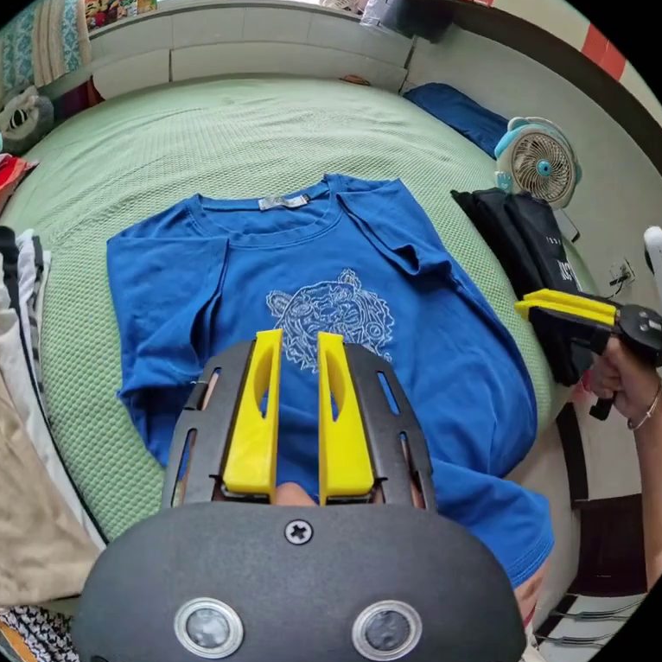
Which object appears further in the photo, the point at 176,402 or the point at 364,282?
the point at 364,282

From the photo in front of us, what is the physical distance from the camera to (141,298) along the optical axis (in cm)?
21.9

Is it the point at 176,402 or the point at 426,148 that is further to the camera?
the point at 426,148

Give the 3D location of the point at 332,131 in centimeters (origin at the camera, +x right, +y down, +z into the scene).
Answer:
(1.9, -52.9, 52.4)

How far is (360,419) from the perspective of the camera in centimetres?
8.1

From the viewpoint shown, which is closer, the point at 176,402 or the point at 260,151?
the point at 176,402

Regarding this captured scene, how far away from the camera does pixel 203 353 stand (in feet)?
0.713

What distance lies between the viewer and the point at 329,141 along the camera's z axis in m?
0.486

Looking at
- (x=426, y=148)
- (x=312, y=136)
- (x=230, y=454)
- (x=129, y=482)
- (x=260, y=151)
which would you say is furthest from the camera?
(x=426, y=148)

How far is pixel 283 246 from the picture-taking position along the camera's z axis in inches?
12.25

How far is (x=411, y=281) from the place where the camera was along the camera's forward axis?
34.1 cm

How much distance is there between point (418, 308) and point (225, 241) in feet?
0.890

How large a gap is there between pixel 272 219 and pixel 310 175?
0.149 m

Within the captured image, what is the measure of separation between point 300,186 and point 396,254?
20.3cm

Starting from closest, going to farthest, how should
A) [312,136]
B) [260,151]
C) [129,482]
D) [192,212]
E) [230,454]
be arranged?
[230,454] < [129,482] < [192,212] < [260,151] < [312,136]

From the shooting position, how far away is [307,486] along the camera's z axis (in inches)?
7.89

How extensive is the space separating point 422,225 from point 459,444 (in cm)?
35.0

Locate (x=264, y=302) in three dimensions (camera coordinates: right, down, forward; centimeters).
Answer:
(-7.5, -3.4, 27.0)

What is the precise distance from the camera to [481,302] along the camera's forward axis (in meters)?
0.353

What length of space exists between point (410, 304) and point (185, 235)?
1.053ft

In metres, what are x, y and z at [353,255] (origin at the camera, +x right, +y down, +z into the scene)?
(0.034, -0.106, 0.335)

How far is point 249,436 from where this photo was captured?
70 millimetres

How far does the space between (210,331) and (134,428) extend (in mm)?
133
